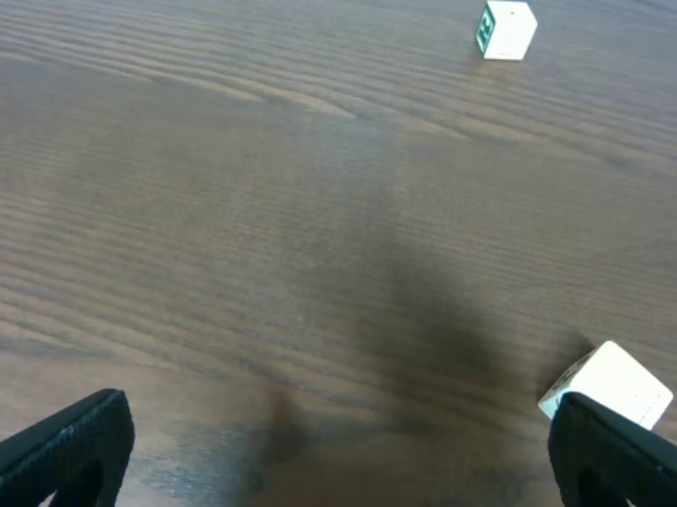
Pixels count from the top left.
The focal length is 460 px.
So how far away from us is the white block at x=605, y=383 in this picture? Maybe 174 millimeters.
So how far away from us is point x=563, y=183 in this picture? Maybe 274 millimeters.
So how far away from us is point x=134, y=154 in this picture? Maybe 263 millimeters.
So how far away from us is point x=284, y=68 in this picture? Maybe 317 millimeters.
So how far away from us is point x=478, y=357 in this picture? Maybe 210 millimeters.
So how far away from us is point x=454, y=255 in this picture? Maybe 240 millimeters.
